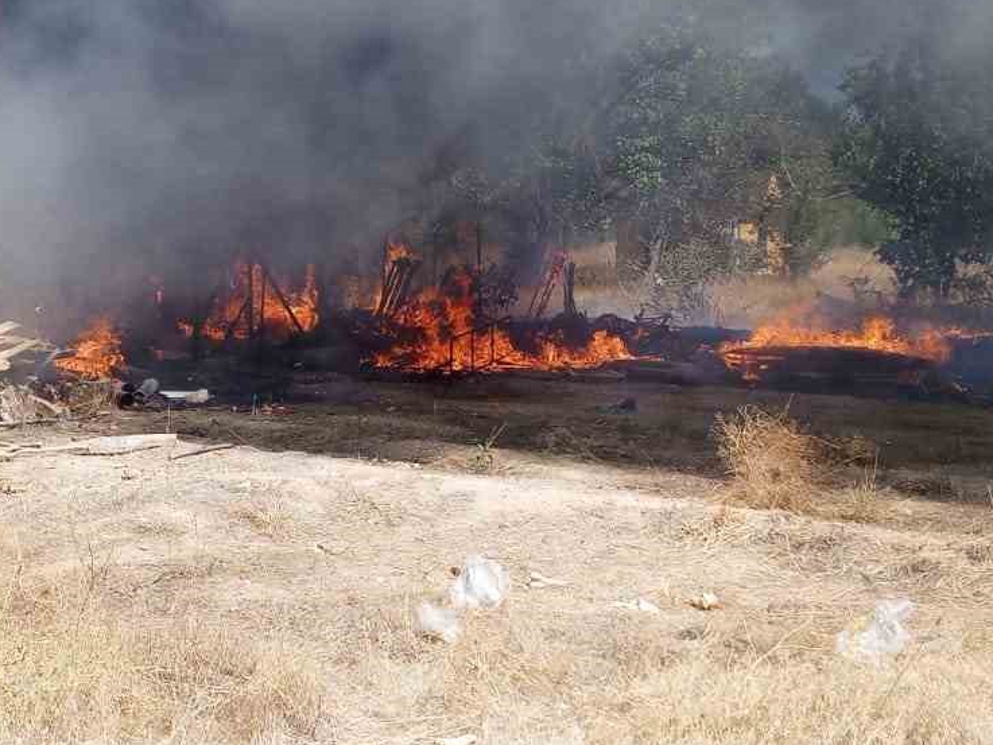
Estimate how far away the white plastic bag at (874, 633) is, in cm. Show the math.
Edge pixels: (841, 657), (911, 601)
True size ≈ 38.5 cm
Apparent size = √((911 - 841)² + (657 - 601)²) = 90 px
Focal length ≈ 1270 px
Depth = focal length · true size / apparent size = 1270 · 38.5 / 90 = 543.3 cm
